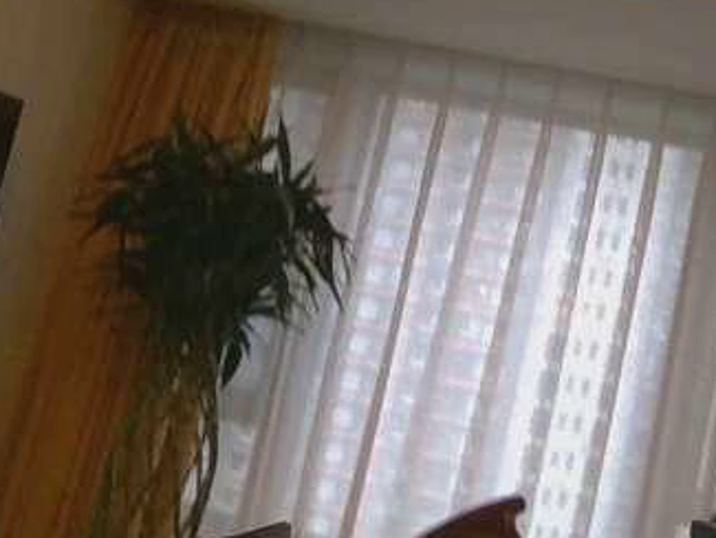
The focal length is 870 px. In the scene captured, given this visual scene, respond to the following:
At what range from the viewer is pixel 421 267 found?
302.8 centimetres

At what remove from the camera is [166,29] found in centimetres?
320.8

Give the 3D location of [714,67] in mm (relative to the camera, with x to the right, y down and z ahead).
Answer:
(1068, -605, 2547)

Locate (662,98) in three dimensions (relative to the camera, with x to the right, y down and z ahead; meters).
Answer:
(1.064, -0.598, 2.992)

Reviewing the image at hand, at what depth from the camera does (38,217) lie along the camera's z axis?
293.5cm

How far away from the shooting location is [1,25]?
2.60 metres

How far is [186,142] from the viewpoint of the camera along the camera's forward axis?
2390 millimetres

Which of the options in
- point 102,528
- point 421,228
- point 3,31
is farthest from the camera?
point 421,228

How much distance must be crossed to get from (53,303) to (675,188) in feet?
7.09

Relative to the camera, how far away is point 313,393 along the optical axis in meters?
3.02

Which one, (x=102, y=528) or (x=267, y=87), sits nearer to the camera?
(x=102, y=528)

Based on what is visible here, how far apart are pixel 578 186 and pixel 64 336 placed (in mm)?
1826

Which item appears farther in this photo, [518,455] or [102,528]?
[518,455]

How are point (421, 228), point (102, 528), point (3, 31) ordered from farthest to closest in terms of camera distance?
point (421, 228)
point (3, 31)
point (102, 528)

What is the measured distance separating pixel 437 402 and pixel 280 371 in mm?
561

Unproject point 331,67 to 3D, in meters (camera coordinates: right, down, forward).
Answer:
(-0.087, -0.728, 3.245)

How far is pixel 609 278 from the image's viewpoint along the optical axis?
290.1 cm

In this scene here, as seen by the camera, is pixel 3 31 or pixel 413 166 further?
pixel 413 166

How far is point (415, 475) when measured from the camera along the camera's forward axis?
2.89m

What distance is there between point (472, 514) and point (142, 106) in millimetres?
1830

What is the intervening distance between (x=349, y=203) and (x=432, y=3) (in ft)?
2.59

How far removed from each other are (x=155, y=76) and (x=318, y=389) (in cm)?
123.0

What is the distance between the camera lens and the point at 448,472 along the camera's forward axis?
2.87 m
